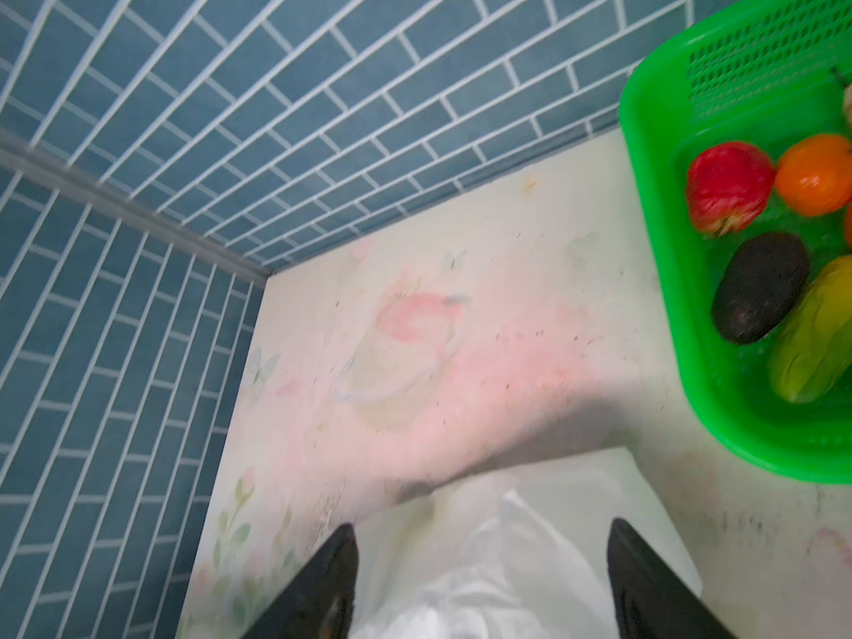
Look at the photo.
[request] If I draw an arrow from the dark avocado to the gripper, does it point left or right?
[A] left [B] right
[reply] [A]
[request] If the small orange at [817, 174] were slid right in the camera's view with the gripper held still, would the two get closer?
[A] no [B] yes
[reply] [A]
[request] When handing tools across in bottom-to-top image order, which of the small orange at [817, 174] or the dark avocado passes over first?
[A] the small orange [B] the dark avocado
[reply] [B]
